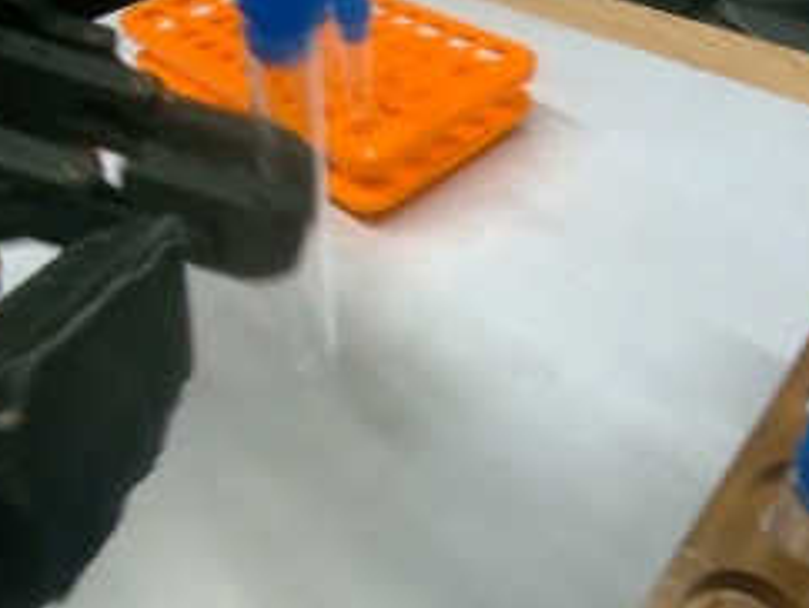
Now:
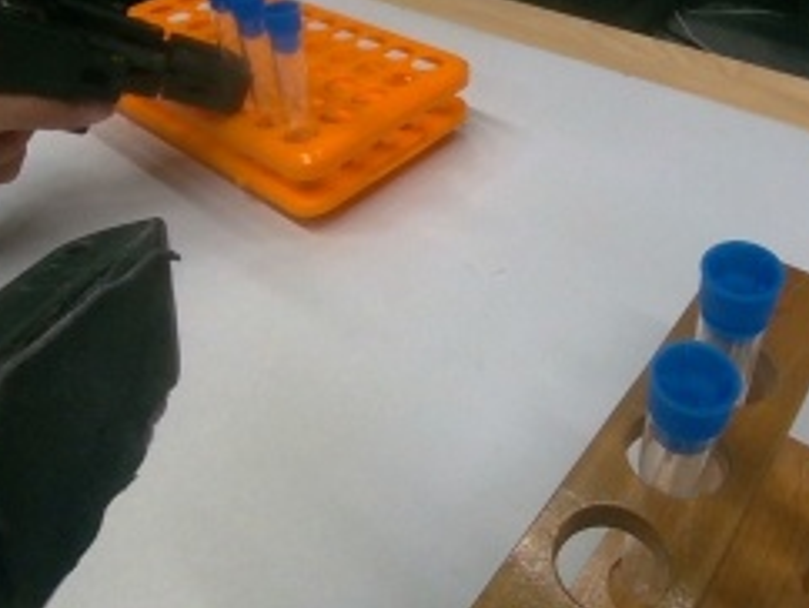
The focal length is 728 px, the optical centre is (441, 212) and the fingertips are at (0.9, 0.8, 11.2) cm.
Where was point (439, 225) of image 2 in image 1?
[503, 224]
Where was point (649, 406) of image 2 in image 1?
[795, 466]
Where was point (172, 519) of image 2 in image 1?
[229, 531]
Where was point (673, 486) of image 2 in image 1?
[807, 551]
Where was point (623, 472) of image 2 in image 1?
[752, 532]
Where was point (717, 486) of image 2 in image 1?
out of view
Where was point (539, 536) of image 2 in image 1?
[663, 602]
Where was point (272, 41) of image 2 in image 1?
[339, 29]
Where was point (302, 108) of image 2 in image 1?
[365, 99]
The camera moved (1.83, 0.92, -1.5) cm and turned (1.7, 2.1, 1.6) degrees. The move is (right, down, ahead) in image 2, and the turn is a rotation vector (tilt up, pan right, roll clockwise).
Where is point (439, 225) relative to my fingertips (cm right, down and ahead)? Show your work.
In image 1: (503, 224)
Lens distortion: small
With the camera's turn undone = (503, 224) rotated by (-1.7, -2.1, -1.6) degrees = (477, 244)
Disparity in x = 477 - 439 = 38 px
Pixels from centre = 477 - 441 = 36 px
Depth = (focal length × move right - pixels from centre × move ahead) / disparity = (728 × 1.83 - 36 × (-1.5)) / 38 = (1332.24 - (-54)) / 38 = 1386.24 / 38 = 36.5 cm
Right of the camera = (x - centre x) × depth / focal length = (439 - 441) × 36.5 / 728 = -0.1 cm
Down from the camera = (y - centre y) × depth / focal length = (225 - 212) × 36.5 / 728 = 0.7 cm
Offset = (right, down, depth) - fingertips = (-0.1, 0.7, 36.5) - (0.9, 0.8, 11.2) = (-1.0, -0.1, 25.3) cm
Would closing now pinch that exact spot? no
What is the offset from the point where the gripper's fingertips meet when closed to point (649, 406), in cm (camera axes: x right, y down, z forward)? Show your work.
In image 1: (795, 466)
Lens distortion: small
With the camera's turn undone = (795, 466) rotated by (-1.7, -2.1, -1.6) degrees = (773, 476)
Disparity in x = 773 - 649 = 124 px
Pixels from centre = 773 - 441 = 332 px
Depth = (focal length × move right - pixels from centre × move ahead) / disparity = (728 × 1.83 - 332 × (-1.5)) / 124 = (1332.24 - (-498)) / 124 = 1830.24 / 124 = 14.8 cm
Right of the camera = (x - centre x) × depth / focal length = (649 - 441) × 14.8 / 728 = 4.2 cm
Down from the camera = (y - centre y) × depth / focal length = (406 - 212) × 14.8 / 728 = 3.9 cm
Offset = (right, down, depth) - fingertips = (4.2, 3.9, 14.8) - (0.9, 0.8, 11.2) = (3.3, 3.1, 3.6) cm
Would closing now pinch that exact spot? no
